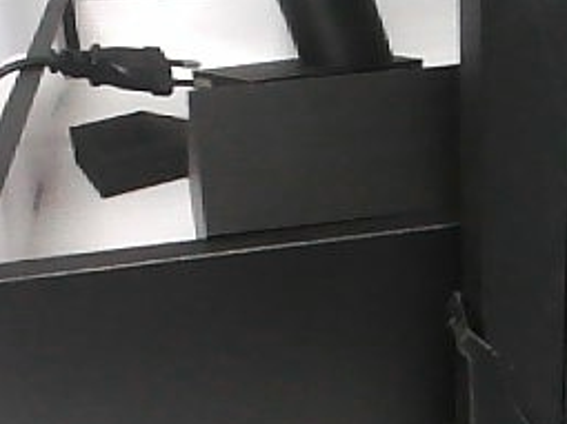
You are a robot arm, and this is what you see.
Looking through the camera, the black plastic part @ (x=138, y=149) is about 18.5 inches away.
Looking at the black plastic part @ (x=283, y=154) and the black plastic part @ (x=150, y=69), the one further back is the black plastic part @ (x=150, y=69).
